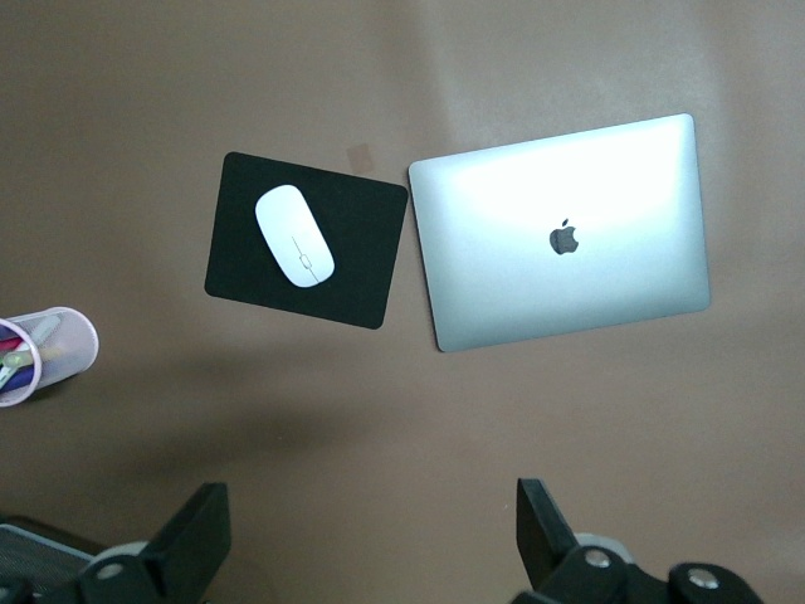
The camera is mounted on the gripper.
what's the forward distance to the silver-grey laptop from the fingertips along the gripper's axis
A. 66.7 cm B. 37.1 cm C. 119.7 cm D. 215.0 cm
B. 37.1 cm
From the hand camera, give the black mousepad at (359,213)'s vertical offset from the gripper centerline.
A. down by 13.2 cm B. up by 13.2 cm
B. up by 13.2 cm
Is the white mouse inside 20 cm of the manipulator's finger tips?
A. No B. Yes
A. No
